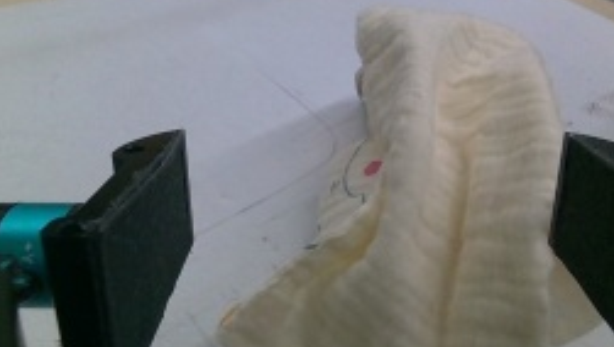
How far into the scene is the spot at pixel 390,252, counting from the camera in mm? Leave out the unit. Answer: 154
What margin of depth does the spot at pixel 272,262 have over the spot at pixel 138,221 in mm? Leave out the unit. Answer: 148
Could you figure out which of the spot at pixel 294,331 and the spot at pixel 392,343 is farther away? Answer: spot at pixel 294,331
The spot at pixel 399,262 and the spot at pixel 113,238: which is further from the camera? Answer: spot at pixel 399,262
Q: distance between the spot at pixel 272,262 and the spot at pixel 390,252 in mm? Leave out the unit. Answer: 83
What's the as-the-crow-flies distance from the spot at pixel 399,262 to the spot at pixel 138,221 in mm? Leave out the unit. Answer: 92
